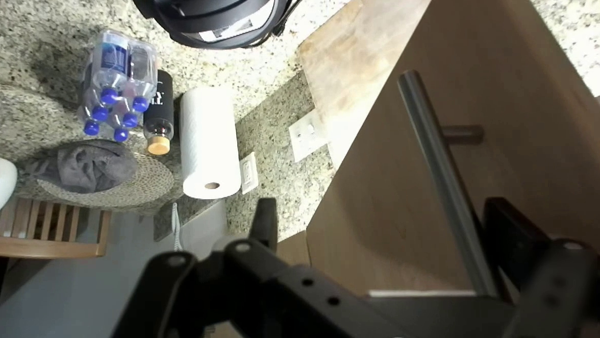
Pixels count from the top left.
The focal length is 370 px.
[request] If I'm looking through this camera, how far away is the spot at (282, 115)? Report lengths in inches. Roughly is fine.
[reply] 44 inches
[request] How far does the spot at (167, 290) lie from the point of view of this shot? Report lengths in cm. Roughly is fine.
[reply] 9 centimeters
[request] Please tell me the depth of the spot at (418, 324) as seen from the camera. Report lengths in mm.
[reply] 84 millimeters
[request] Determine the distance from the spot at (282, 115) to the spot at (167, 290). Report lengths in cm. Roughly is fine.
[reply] 104 centimeters
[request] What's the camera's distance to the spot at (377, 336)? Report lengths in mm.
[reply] 71 millimeters
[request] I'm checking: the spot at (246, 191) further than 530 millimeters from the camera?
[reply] yes
